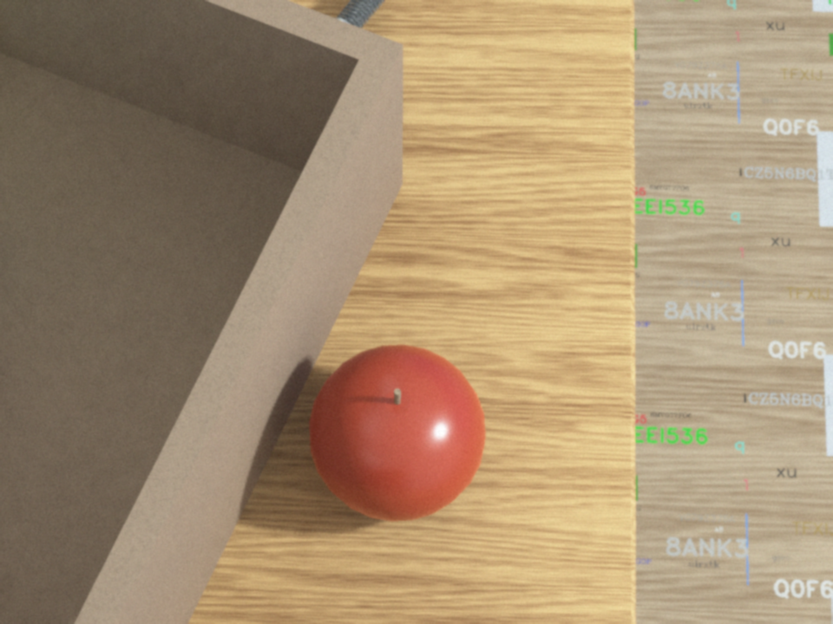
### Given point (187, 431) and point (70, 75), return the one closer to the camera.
Point (187, 431)

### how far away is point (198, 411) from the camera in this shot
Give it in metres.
Around 1.07 metres

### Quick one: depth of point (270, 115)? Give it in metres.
Around 1.21 metres

